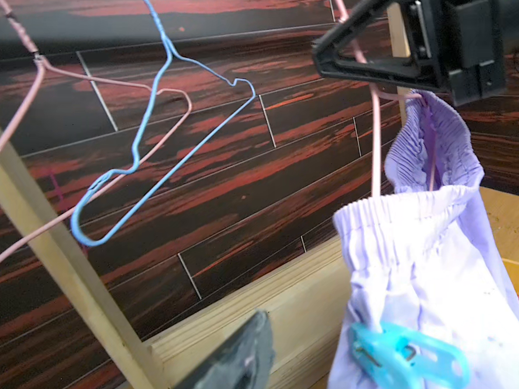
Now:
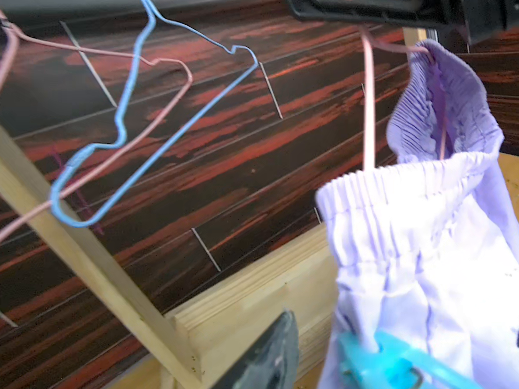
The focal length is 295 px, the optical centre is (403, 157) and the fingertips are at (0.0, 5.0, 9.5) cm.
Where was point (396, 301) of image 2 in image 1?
[396, 299]
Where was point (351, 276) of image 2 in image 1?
[362, 278]
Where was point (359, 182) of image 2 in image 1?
[370, 206]
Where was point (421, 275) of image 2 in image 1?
[414, 281]
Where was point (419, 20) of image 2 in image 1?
[417, 83]
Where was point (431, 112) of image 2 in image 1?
[422, 148]
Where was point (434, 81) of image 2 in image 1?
[426, 121]
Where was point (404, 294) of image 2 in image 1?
[401, 295]
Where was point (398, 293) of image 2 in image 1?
[397, 293]
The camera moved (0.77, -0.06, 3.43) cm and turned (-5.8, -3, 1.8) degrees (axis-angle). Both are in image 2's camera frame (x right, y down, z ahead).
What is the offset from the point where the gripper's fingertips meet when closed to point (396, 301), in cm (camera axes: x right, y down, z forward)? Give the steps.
In image 1: (396, 299)
Lens distortion: small
Corrected for the turn = (396, 299) rotated by (5.8, 3, -1.8) degrees = (415, 264)
Disparity in y = 264 - 301 = -37 px
Pixels from centre = 264 - 157 = 107 px
Depth = (focal length * move down - pixels from centre * move ahead) / disparity = (295 * (-0.06) - 107 * 3.43) / (-37) = (-17.7 - 367.01) / (-37) = -384.71 / (-37) = 10.4 cm
Right of the camera ~ -0.2 cm
Down from the camera ~ 4.8 cm
From the fingertips = (right, down, depth) - fingertips = (-0.2, 4.8, 10.4) - (0.0, 5.0, 9.5) = (-0.2, -0.2, 0.9) cm
Would the fingertips close on that exact spot? maybe
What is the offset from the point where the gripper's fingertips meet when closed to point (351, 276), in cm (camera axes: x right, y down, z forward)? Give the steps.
In image 1: (362, 278)
Lens distortion: small
Corrected for the turn = (362, 278) rotated by (5.8, 3, -1.8) degrees = (382, 245)
Disparity in x = 382 - 351 = 31 px
Pixels from centre = 382 - 403 = -21 px
Depth = (focal length * move right - pixels from centre * move ahead) / disparity = (295 * 0.77 - (-21) * 3.43) / 31 = (227.15 - (-72.03)) / 31 = 299.18 / 31 = 9.7 cm
Right of the camera ~ -1.7 cm
Down from the camera ~ 3.7 cm
From the fingertips = (right, down, depth) - fingertips = (-1.7, 3.7, 9.7) - (0.0, 5.0, 9.5) = (-1.7, -1.3, 0.2) cm
Would the fingertips close on that exact spot? maybe
